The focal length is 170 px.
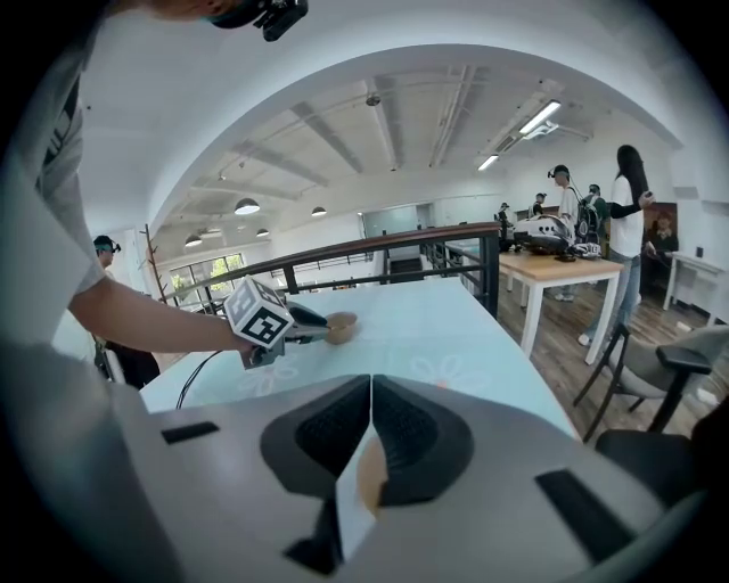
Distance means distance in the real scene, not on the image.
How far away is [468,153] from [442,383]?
6.711 metres

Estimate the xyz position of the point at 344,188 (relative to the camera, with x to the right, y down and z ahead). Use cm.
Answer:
(-92.5, -366.5, 558.8)

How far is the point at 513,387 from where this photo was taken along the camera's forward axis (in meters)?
0.202

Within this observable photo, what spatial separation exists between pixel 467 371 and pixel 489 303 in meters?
0.819

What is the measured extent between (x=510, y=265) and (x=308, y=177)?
19.565ft

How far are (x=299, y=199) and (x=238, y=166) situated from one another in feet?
9.177

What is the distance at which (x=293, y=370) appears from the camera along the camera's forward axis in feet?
1.151

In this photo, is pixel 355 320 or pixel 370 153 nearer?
pixel 355 320

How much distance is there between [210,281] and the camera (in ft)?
4.423

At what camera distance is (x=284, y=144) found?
3.079 meters

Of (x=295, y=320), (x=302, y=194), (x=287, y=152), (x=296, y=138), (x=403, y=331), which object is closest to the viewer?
(x=295, y=320)

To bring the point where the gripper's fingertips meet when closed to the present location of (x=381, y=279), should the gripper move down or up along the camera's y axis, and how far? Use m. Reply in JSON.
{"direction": "up", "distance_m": 0.124}

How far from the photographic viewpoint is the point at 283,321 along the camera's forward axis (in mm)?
242

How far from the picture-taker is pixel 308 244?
616.0cm

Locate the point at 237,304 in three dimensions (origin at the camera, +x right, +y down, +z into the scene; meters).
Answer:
(-0.194, 0.019, 0.216)

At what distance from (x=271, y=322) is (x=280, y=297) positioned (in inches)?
2.77

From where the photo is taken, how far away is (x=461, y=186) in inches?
197.08

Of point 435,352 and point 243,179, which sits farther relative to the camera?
point 243,179

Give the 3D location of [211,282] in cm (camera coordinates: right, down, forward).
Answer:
(-156.8, -8.4, 135.1)

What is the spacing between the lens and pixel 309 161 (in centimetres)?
416.9

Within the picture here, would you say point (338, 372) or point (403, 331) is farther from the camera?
point (403, 331)

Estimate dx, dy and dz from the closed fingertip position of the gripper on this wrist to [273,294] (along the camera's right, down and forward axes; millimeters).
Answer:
(-156, -48, 164)

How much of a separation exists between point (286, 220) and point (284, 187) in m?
1.312

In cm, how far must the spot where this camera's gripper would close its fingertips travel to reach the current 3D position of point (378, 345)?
30.1

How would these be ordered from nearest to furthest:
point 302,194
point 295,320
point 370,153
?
point 295,320 < point 370,153 < point 302,194

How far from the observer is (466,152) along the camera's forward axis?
411.7 centimetres

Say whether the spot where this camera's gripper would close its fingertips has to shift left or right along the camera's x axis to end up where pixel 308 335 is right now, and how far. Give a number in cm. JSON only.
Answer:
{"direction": "left", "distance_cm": 11.4}
